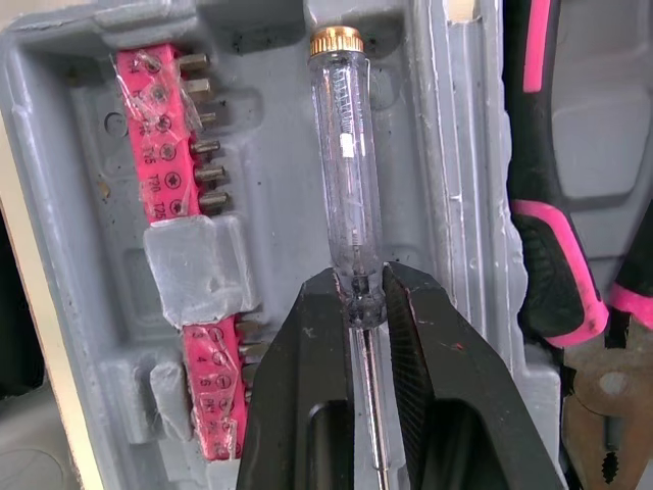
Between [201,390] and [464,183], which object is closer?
[464,183]

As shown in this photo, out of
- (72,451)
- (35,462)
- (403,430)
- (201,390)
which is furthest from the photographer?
(35,462)

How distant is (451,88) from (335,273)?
2.11 inches

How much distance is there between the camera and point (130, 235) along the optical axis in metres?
0.127

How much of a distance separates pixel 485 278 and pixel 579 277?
24 mm

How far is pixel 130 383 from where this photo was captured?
0.418 feet

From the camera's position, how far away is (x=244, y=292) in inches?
4.67

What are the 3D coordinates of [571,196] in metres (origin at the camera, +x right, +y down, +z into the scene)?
(0.068, -0.013, 0.110)

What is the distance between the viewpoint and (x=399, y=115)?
106 mm

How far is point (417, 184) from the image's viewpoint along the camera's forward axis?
10.7 centimetres

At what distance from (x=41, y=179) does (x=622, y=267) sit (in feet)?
0.546

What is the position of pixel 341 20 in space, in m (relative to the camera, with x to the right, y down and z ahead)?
(0.004, -0.055, 0.099)

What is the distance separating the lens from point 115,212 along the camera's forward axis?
0.125 m

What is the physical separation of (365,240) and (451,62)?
0.048 meters

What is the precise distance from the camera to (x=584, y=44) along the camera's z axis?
0.344 ft

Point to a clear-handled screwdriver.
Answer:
(346, 153)

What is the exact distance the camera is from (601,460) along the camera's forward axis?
11.9 centimetres

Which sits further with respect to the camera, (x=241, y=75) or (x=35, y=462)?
(x=35, y=462)
